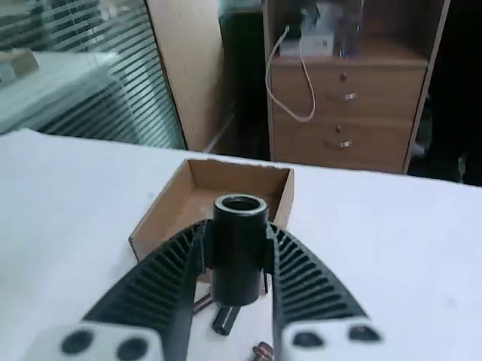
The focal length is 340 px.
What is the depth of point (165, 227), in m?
0.428
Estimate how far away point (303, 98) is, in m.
1.243
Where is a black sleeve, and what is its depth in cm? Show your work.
Pixel: (239, 259)
Opposite edges: (212, 263), (265, 266)
Size in pixels = sqrt((265 - 212)^2 + (266 - 263)^2) = 53 px
Actual size: about 2.1 cm
Depth = focal length * actual size / size in pixels = 340 * 2.1 / 53 = 13.5 cm
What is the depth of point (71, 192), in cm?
51.9
